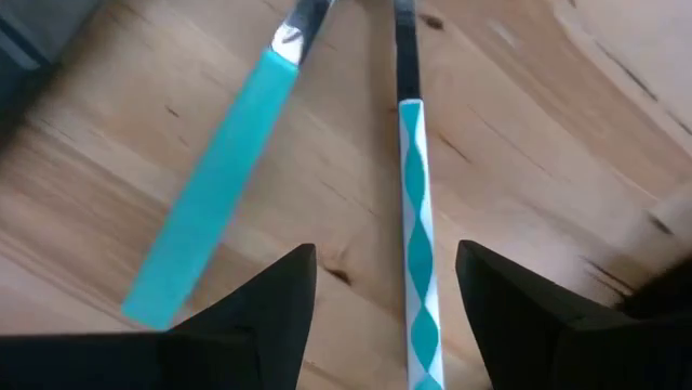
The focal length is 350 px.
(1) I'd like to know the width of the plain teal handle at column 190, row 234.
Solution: Approximately 1.5 cm.
